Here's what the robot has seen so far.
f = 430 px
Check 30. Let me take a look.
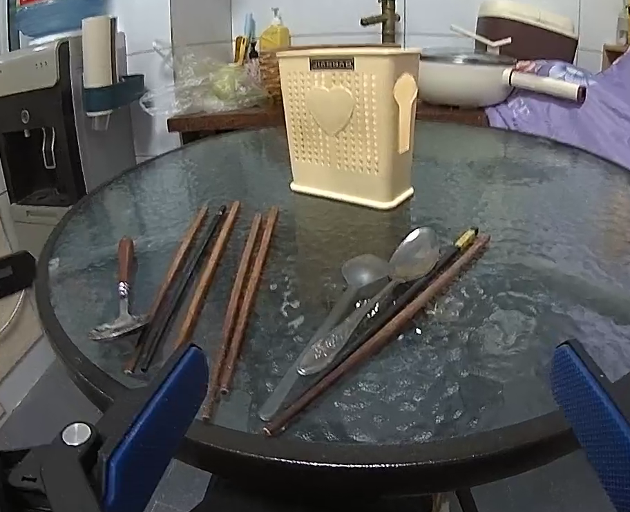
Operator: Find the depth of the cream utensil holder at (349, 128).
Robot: Approximately 40.5 centimetres
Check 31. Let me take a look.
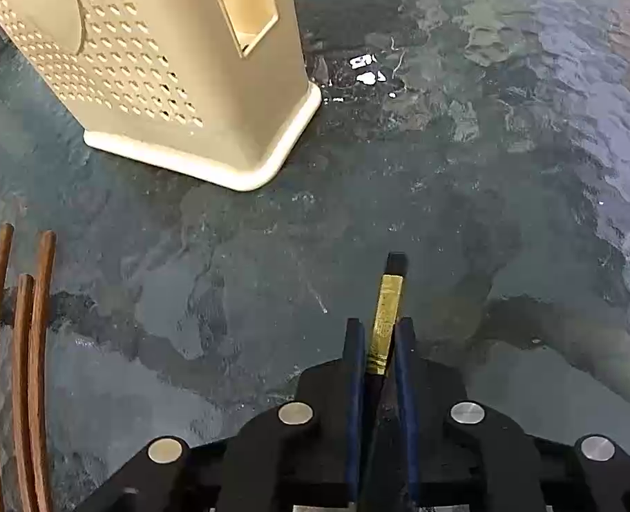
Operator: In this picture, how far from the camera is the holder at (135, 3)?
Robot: Approximately 9.6 centimetres
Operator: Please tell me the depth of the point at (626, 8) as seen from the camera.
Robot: Approximately 18.6 centimetres
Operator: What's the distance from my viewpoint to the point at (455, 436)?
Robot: Approximately 7.1 centimetres
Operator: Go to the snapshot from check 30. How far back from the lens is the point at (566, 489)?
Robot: Approximately 69.6 centimetres
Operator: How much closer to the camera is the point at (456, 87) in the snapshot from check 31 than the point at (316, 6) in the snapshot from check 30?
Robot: 105.2 centimetres
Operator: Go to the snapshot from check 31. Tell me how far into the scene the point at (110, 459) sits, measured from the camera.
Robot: Approximately 13.5 centimetres
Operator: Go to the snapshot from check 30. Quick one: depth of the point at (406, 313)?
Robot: Approximately 26.3 centimetres
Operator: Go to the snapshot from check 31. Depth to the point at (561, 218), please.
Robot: Approximately 13.9 centimetres
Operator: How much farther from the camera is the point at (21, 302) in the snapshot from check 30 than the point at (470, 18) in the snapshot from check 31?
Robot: 89.3 centimetres
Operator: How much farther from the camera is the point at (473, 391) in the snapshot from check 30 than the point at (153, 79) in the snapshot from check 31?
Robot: 8.0 centimetres
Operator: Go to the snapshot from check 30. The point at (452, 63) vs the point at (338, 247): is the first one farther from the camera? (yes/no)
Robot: Yes
